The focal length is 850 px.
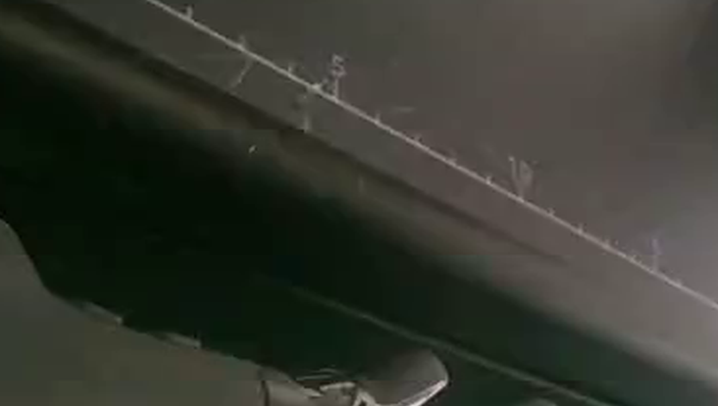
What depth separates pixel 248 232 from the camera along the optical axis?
168 mm

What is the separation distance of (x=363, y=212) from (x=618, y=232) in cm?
7.5

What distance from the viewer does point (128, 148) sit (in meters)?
0.15

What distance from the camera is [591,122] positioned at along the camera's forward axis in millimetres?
220

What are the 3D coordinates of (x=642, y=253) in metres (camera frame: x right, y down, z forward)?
(0.071, 0.013, 0.206)

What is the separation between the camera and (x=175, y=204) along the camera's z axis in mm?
162

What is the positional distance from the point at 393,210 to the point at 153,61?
50 millimetres

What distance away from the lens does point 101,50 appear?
14.1 centimetres

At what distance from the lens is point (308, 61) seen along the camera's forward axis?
16.4 centimetres

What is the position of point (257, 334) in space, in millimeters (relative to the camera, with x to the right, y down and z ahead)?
(-22, 30, 200)

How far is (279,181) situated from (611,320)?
85mm

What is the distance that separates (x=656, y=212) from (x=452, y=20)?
3.00 inches

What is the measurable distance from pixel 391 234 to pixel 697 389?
4.06 inches

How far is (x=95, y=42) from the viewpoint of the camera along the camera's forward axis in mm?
140

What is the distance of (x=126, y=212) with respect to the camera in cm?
16.5

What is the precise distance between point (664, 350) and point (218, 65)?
0.407 feet

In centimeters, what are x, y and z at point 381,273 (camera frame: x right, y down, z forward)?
(0.5, 1.4, 17.6)

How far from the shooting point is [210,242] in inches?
6.73
